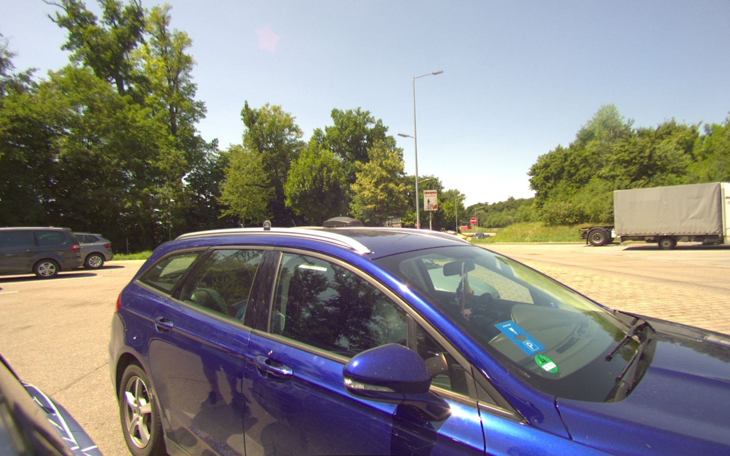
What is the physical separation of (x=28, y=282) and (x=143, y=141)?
1886 centimetres

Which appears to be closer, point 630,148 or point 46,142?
point 46,142

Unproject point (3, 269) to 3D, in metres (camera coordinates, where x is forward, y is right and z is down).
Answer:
(11.94, -11.21, 1.33)

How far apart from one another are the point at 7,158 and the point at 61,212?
5.11m

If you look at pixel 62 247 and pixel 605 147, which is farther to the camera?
pixel 605 147

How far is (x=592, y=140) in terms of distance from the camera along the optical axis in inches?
1867

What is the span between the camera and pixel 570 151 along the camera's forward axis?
49.2m

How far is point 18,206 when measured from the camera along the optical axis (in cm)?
2098

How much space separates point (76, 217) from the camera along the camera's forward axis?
25326 mm

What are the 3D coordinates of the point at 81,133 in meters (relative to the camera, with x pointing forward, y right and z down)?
(25.64, -18.74, -6.14)

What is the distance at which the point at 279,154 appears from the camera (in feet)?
162

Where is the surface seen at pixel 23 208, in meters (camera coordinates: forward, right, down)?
(21.23, -18.81, -1.02)

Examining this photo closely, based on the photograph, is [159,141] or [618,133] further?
[618,133]

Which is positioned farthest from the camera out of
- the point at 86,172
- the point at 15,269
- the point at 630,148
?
the point at 630,148

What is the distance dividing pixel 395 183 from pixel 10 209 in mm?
21830

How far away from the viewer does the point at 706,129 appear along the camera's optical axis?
121ft

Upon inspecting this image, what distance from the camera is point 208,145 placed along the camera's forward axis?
4330 cm

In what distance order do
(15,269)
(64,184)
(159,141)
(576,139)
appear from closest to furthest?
(15,269), (64,184), (159,141), (576,139)

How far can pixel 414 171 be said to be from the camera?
89.1 ft

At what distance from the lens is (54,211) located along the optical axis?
24.2m

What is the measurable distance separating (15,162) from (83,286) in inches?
656

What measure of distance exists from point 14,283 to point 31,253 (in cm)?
102

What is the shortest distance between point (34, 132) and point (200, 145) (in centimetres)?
2140
